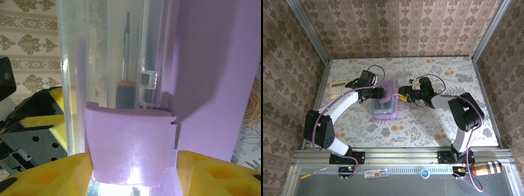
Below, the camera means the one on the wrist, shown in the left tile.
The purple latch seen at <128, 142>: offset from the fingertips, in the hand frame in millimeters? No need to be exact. 3 left, 16 up, 5 back
